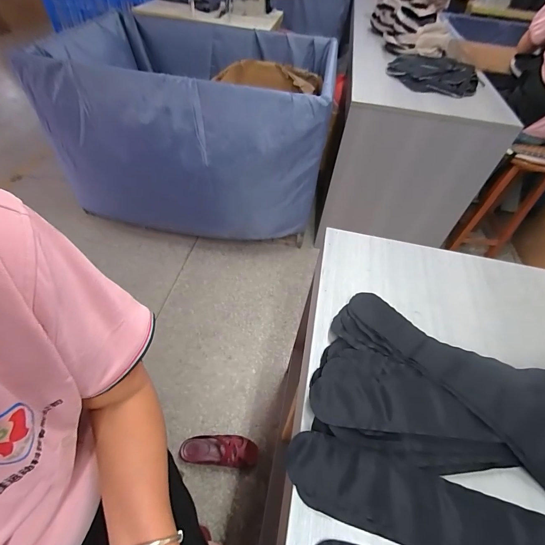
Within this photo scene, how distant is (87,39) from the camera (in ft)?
4.412

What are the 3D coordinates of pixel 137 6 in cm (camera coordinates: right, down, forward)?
(-73.9, -145.2, 169.7)

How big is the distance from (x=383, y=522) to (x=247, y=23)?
7.188 ft

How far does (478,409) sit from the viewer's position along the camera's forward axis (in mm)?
408

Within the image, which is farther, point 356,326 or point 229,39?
point 229,39

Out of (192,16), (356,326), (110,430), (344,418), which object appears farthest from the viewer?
(192,16)

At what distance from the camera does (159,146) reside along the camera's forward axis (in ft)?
4.030

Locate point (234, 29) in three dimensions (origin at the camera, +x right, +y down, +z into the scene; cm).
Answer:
(-18.8, -120.7, 154.2)

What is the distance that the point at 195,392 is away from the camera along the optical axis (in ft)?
3.664

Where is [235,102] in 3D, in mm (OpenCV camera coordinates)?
(-127, -587, 1072)

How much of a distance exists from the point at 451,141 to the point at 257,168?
2.382ft

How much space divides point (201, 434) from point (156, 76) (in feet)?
4.083

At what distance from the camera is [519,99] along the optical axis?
1265 millimetres

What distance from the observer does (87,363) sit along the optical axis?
0.886 ft

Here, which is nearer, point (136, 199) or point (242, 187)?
point (242, 187)

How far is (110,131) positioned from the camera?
4.056 feet

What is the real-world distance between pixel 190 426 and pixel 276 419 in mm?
295

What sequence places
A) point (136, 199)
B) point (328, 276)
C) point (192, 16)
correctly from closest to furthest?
point (328, 276), point (136, 199), point (192, 16)

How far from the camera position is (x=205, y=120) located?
1108 millimetres

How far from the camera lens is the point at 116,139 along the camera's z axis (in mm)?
1260

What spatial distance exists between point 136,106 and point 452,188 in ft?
4.188

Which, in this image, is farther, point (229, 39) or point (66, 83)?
point (229, 39)

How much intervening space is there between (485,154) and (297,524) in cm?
132.1
